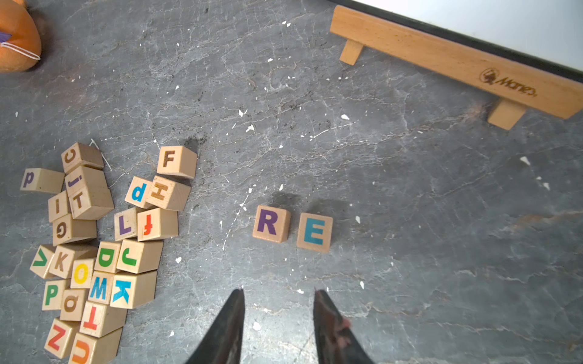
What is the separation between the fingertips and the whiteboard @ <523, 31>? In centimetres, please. 22.8 cm
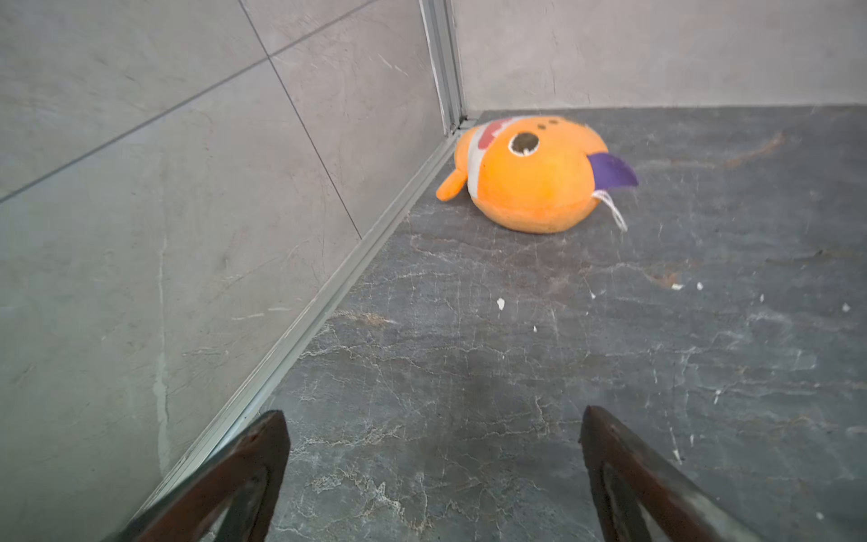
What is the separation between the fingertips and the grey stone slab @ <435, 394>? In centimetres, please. 13.1 cm
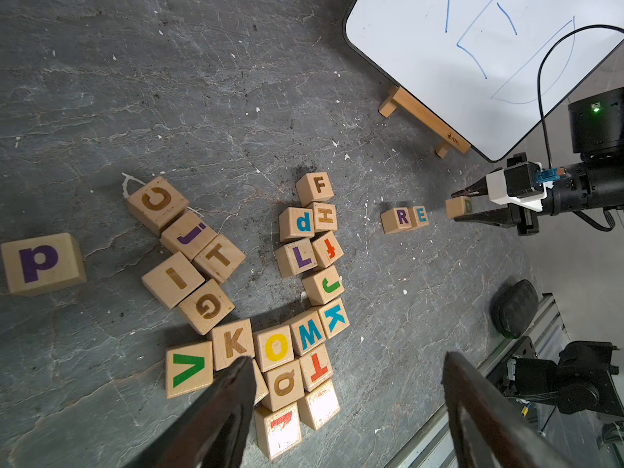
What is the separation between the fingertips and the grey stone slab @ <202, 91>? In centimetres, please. 30.9 cm
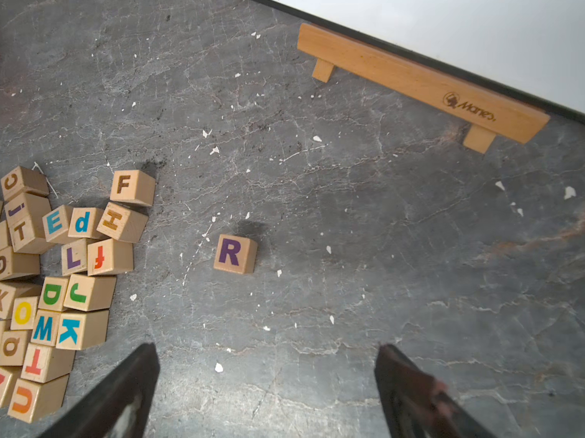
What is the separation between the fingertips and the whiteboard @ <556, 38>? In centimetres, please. 23.0 cm
